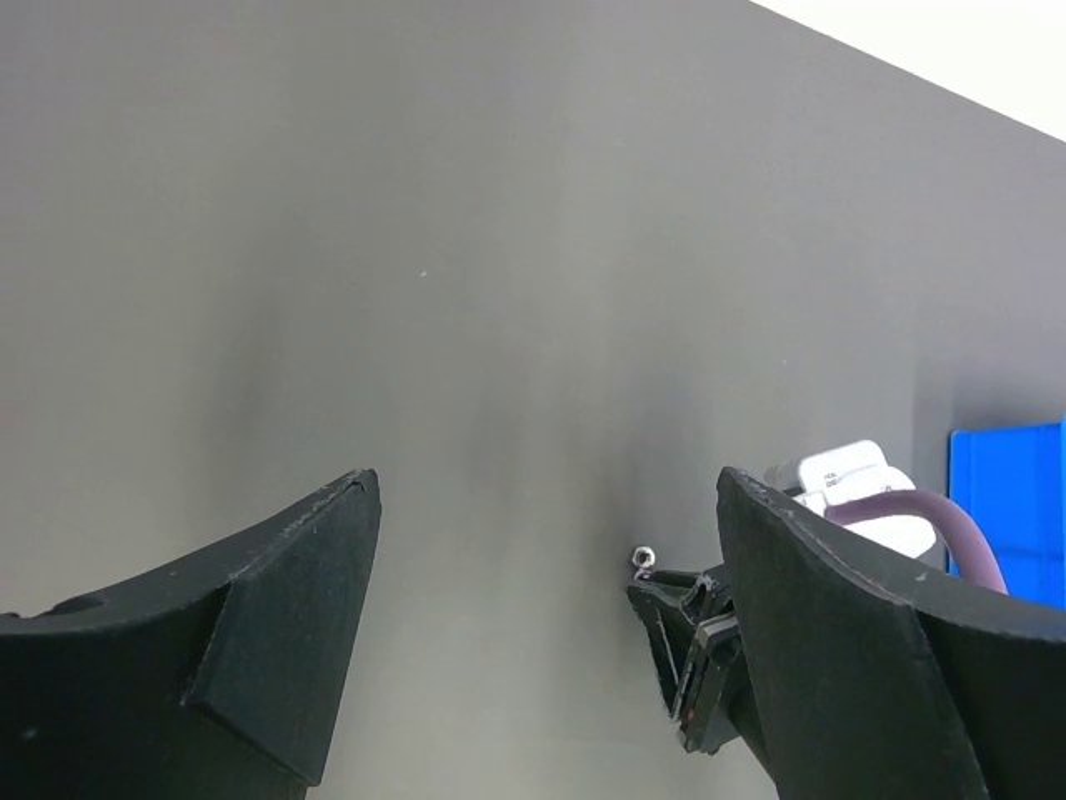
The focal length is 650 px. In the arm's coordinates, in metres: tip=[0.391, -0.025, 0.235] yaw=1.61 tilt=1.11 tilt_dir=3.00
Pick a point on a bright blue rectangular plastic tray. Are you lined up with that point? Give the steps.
Bright blue rectangular plastic tray: pixel (1005, 470)
Where the gripper would land if lowered vertically: (413, 516)
Gap right in the image ≈ 0.390 m
Gap up in the image ≈ 0.034 m
Image right, in the arm's axes = (cos(yaw), sin(yaw)) = (cos(1.61), sin(1.61)) = (-0.039, 0.999)
Image up, in the arm's axes = (-sin(yaw), cos(yaw)) = (-0.999, -0.039)
Move = gap right · image right + gap up · image up = 0.390 · (-0.039, 0.999) + 0.034 · (-0.999, -0.039) = (-0.049, 0.388) m
New position = tip + move = (0.391, -0.025) + (-0.049, 0.388) = (0.342, 0.363) m
Distance to move = √((-0.049)² + 0.388²) = 0.391 m
Lined up (within 0.02 m)? 0.391 ≥ 0.02, so no
